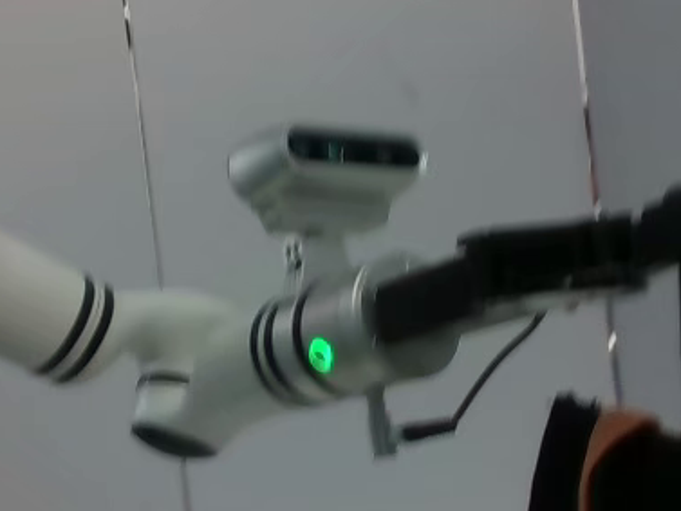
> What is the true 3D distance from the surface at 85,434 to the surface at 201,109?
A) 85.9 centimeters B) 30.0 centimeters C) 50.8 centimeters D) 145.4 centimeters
B
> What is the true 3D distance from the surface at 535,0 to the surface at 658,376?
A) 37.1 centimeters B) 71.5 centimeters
A
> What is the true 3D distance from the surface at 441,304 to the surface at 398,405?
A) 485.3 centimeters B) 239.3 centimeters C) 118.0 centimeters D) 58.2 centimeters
D
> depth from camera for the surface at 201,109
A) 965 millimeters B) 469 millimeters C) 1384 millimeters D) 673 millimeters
A
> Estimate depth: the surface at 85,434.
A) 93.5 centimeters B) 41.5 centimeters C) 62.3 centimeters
A
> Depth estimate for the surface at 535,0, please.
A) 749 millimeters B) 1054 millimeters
B
